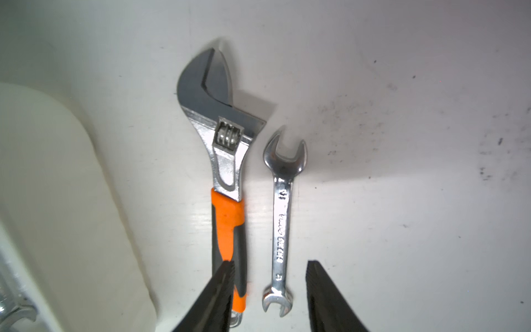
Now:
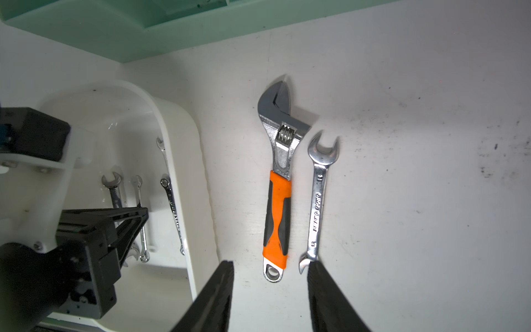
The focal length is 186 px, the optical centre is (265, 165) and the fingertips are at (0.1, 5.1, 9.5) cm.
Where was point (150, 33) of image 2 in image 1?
out of view
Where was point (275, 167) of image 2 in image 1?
[218, 185]
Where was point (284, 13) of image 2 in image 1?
out of view
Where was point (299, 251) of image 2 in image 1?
[261, 284]
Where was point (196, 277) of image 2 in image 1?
out of view
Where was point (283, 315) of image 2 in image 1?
out of view
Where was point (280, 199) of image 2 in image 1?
[229, 229]
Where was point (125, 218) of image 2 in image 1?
out of view
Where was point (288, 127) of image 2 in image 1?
[230, 125]
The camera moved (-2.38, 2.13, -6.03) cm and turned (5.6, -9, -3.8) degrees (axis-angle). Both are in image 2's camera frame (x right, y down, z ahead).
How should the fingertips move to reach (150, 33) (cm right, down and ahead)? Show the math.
Same point in image 1: out of view, so can't triangulate
Depth: about 16.8 cm
Right of the camera: about -10.5 cm
Down from the camera: about -11.1 cm
From the fingertips = (right, down, depth) - fingertips = (-10.5, -11.1, 16.8) - (0.1, 5.1, 9.5) = (-10.6, -16.2, 7.3) cm
Would the fingertips close on that exact spot? no
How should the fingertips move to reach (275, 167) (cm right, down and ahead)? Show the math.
Same point in image 1: (218, 185)
Lens distortion: small
With the camera's turn undone = (218, 185) rotated by (-5.6, 9, 3.8) degrees = (246, 201)
Shift in y = 201 - 167 = 34 px
Pixels from centre = 201 - 165 = 36 px
Depth = (focal length * move down - pixels from centre * move ahead) / shift = (186 * 2.13 - 36 * (-6.03)) / 34 = (396.18 - (-217.08)) / 34 = 613.26 / 34 = 18.0 cm
Right of the camera = (x - centre x) * depth / focal length = (275 - 265) * 18.0 / 186 = 1.0 cm
Down from the camera = (y - centre y) * depth / focal length = (167 - 165) * 18.0 / 186 = 0.2 cm
From the fingertips = (right, down, depth) - fingertips = (1.0, 0.2, 18.0) - (0.1, 5.1, 9.5) = (0.9, -4.9, 8.5) cm
Would the fingertips close on that exact spot? no
